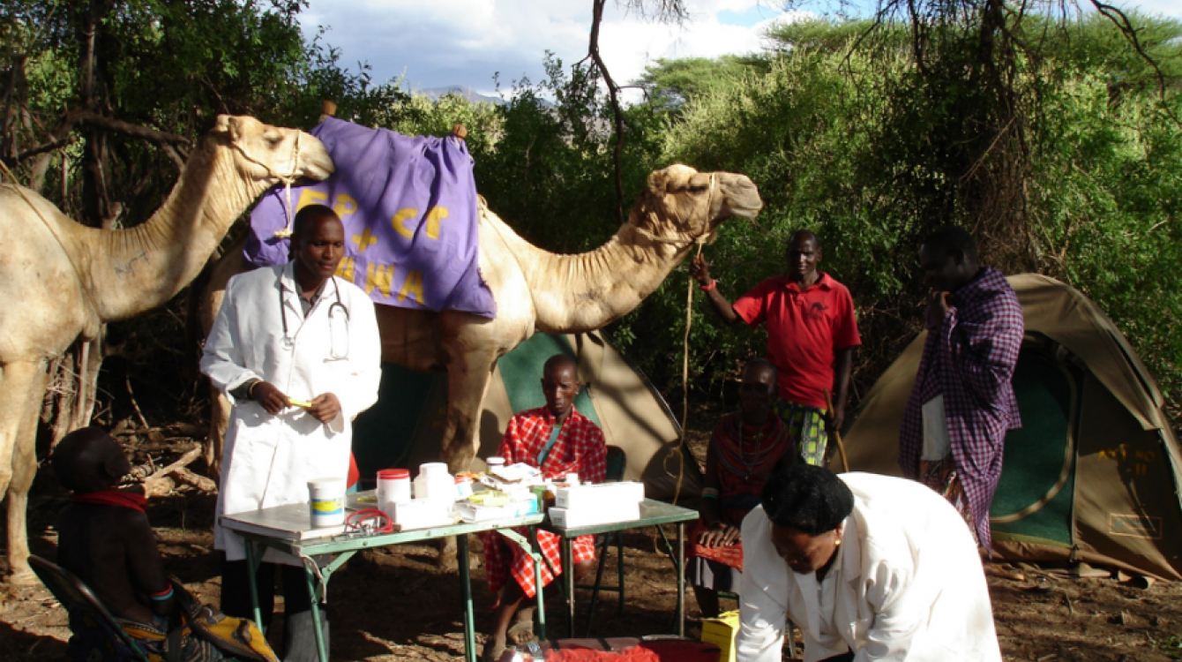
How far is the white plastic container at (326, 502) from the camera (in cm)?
310.0
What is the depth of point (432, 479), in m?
3.334
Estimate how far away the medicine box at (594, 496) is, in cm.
352.9
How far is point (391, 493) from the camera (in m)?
3.248
